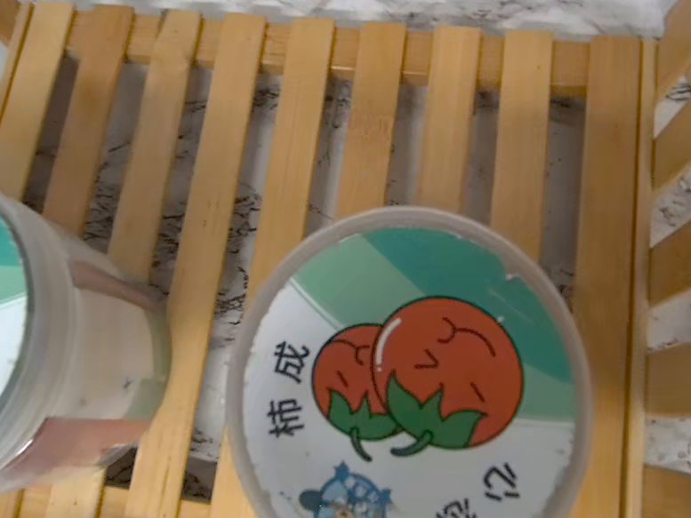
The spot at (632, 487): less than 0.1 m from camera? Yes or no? no
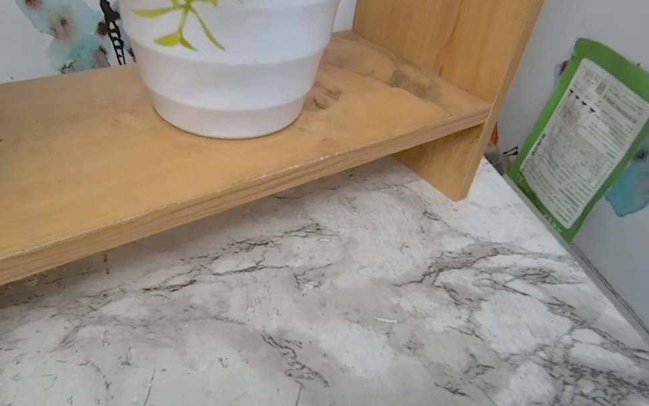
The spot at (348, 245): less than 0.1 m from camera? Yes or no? no
